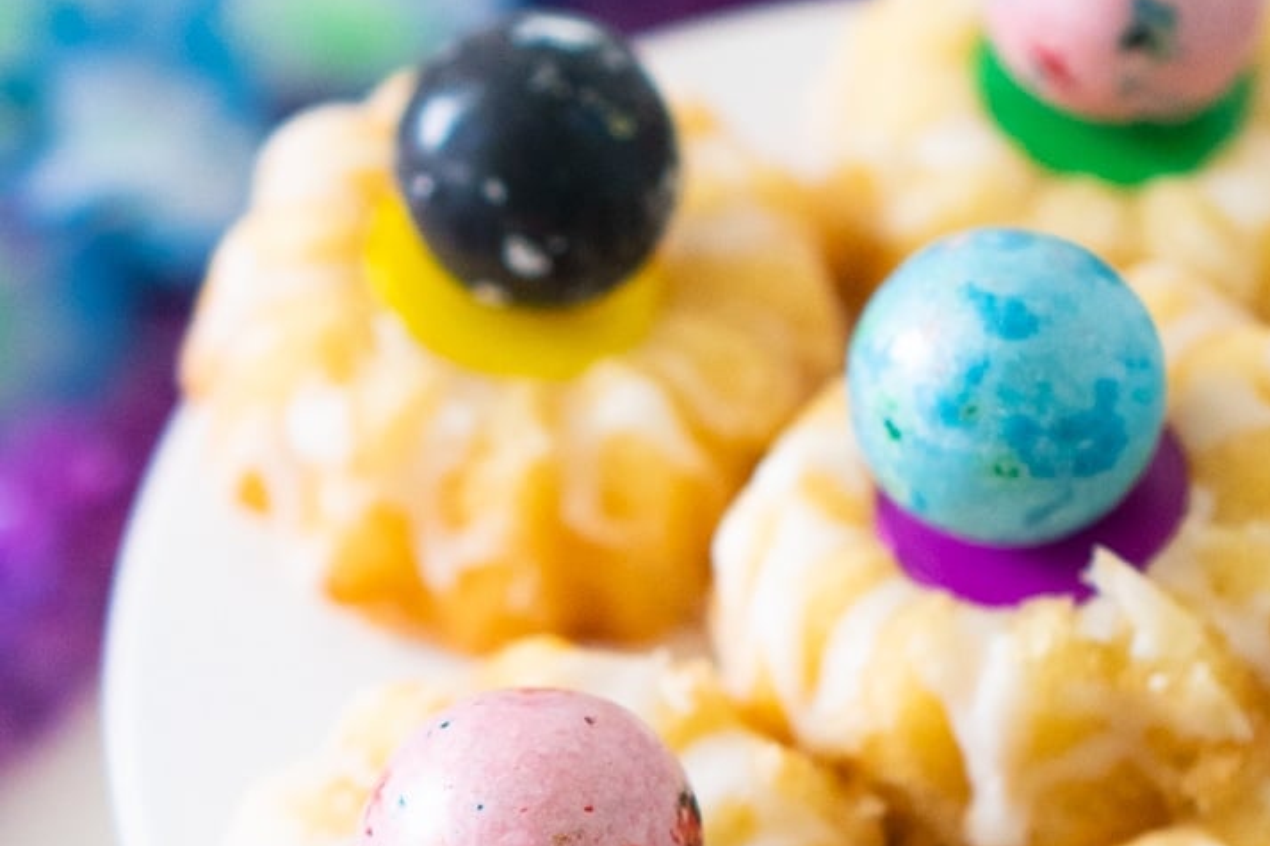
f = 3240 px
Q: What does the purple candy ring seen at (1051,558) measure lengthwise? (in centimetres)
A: 2.3cm
